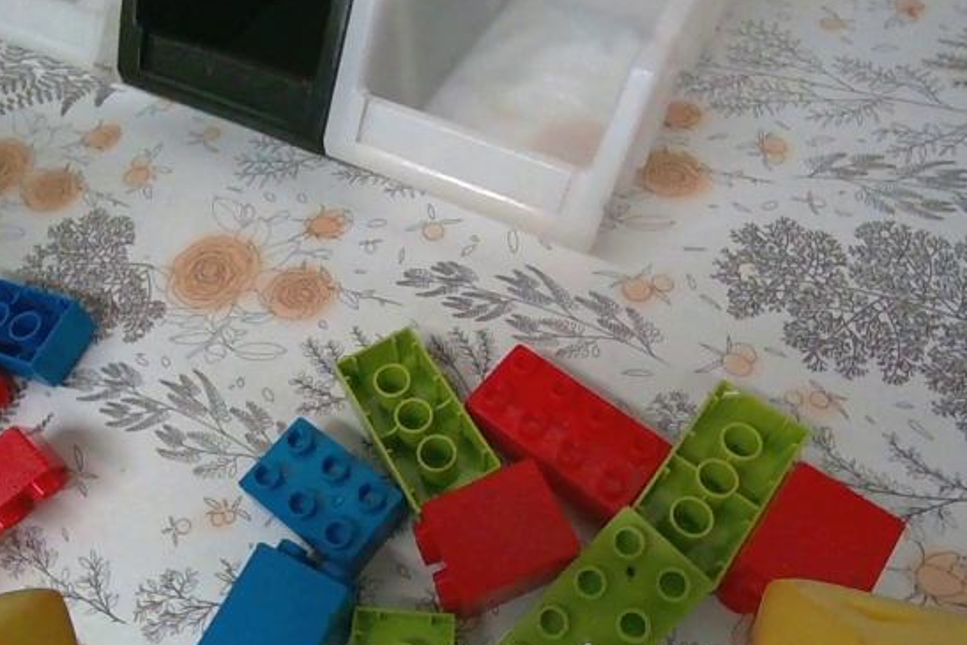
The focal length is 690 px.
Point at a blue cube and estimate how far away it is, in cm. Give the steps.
Location: (327, 495)
Opposite edges: (272, 446), (383, 542)
Size in pixels = √((383 − 272)² + (542 − 446)²) = 147 px
Physical size ≈ 5.0 cm
Depth = focal length × physical size ÷ size in pixels = 690 × 5.0 ÷ 147 = 23.5 cm
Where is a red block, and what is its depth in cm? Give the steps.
Location: (501, 534)
Opposite edges: (440, 563), (561, 509)
Size in pixels = √((561 − 440)² + (563 − 509)²) = 133 px
Physical size ≈ 3.9 cm
Depth = focal length × physical size ÷ size in pixels = 690 × 3.9 ÷ 133 = 20.2 cm
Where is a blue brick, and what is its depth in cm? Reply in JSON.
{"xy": [34, 333], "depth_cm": 26.8}
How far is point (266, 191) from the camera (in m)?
0.324
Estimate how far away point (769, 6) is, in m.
0.362
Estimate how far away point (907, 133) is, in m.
0.310
